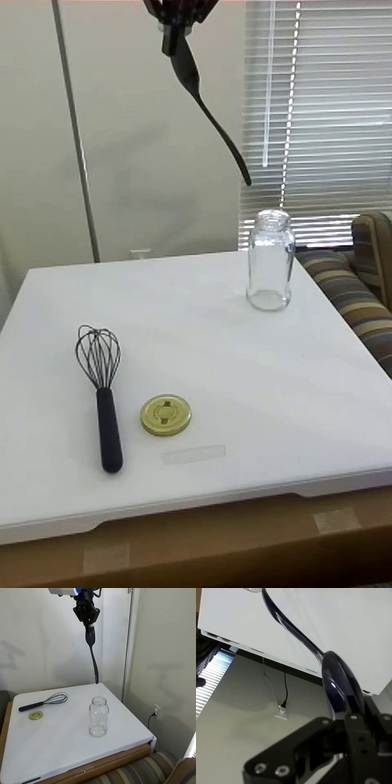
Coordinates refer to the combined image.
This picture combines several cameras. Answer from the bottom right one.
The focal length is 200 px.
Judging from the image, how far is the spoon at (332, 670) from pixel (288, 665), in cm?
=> Around 49.6 centimeters.
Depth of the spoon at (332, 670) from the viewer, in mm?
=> Around 168 millimeters.
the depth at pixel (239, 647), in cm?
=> Around 63.5 centimeters.
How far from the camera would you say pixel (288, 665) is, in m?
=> Around 0.658 meters.
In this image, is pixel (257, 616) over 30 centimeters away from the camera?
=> Yes.
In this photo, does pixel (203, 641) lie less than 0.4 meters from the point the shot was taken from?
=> No.
